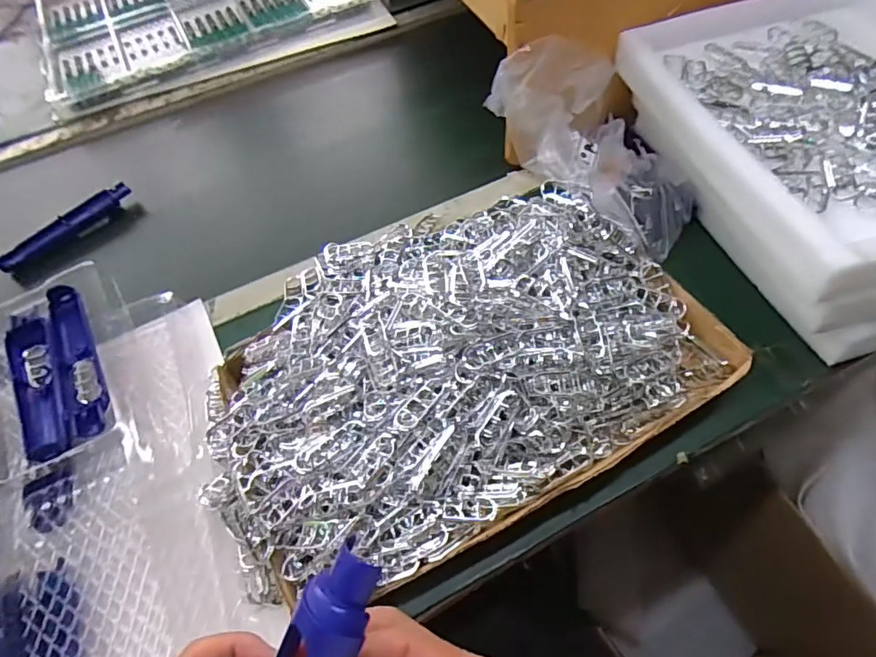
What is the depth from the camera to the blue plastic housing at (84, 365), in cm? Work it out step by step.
Opposite edges: (63, 285), (94, 437)
Real size across the line of sight ≈ 14.6 cm
Size in the image = √((94 − 63)² + (437 − 285)²) = 155 px
Focal length ≈ 520 px
Depth = focal length × real size ÷ size in the image = 520 × 14.6 ÷ 155 = 49.0 cm
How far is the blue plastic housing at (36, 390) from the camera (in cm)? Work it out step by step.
Opposite edges: (22, 317), (47, 461)
Real size across the line of sight ≈ 13.7 cm
Size in the image = √((47 − 22)² + (461 − 317)²) = 146 px
Depth = focal length × real size ÷ size in the image = 520 × 13.7 ÷ 146 = 48.8 cm
